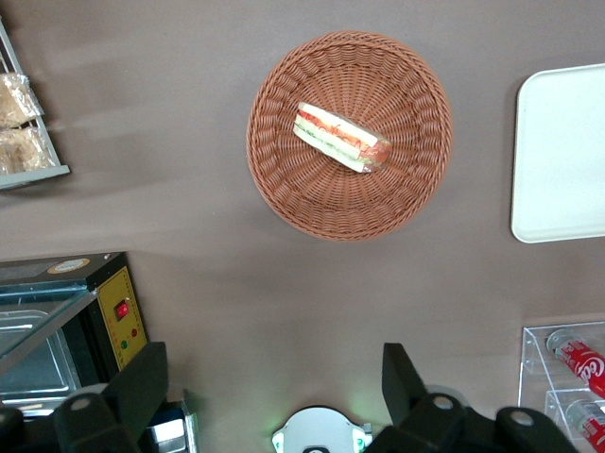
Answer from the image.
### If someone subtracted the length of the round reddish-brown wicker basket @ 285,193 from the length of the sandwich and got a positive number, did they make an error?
Yes.

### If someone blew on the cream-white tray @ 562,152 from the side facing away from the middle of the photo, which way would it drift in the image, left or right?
Left.

